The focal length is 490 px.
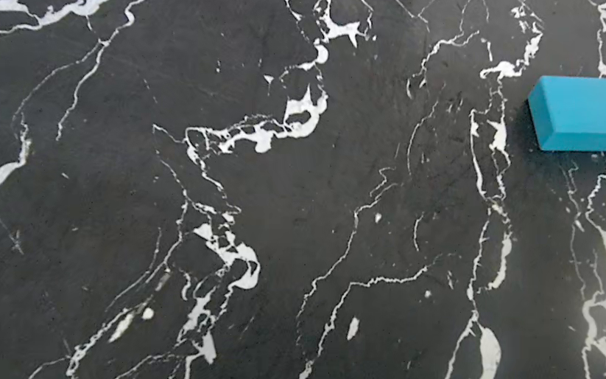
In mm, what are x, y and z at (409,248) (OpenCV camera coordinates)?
(44, 23, 198)

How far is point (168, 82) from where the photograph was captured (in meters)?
0.231

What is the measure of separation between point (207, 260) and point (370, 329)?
0.217 feet

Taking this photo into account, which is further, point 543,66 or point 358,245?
point 543,66

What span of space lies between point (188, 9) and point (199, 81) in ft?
0.127

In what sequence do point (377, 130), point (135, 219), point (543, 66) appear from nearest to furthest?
point (135, 219), point (377, 130), point (543, 66)

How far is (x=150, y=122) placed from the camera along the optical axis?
22.1 centimetres

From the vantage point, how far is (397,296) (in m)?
0.188

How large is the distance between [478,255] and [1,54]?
21.1cm

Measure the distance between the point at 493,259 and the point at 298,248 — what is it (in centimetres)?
8.1

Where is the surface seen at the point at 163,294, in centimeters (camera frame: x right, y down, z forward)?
(-4.9, 3.7, 18.5)

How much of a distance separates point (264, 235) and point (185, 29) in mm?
102

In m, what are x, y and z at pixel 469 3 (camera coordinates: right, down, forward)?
(0.089, -0.090, 0.268)

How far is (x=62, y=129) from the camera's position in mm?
217

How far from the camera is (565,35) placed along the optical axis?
262 mm

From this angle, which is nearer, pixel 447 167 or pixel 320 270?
pixel 320 270

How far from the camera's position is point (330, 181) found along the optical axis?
212 millimetres

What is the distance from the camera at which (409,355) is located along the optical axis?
17.7 centimetres

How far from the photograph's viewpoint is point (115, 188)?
20.5 cm

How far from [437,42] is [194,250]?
0.153 metres

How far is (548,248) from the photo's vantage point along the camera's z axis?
7.90 inches

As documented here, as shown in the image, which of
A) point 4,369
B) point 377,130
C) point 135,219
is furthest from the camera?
point 377,130

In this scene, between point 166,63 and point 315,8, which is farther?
point 315,8
